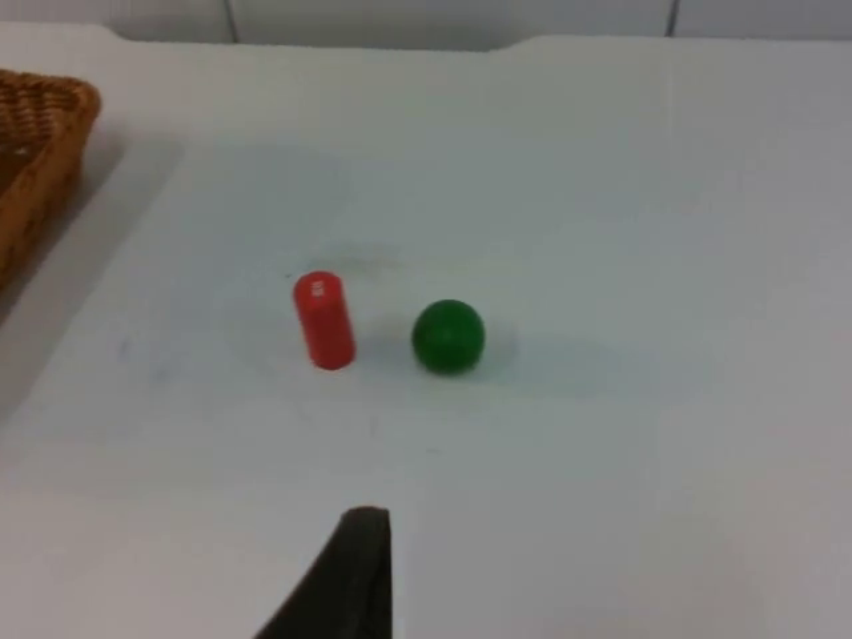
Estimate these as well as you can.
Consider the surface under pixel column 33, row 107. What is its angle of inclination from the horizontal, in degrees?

Approx. 74°

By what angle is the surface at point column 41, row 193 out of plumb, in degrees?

Approx. 23°

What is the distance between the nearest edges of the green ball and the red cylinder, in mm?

Approx. 36 mm

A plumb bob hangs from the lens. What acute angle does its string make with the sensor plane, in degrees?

Approx. 48°

